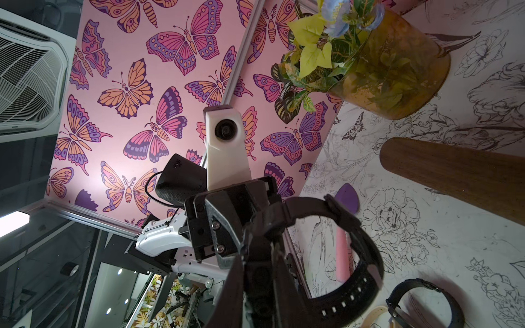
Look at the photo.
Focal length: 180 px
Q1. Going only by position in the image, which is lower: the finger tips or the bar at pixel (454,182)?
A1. the finger tips

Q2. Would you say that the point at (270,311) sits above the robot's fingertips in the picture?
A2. no

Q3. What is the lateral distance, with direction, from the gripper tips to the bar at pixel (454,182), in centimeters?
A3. right by 20

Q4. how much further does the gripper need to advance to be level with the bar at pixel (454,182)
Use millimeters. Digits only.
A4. 99

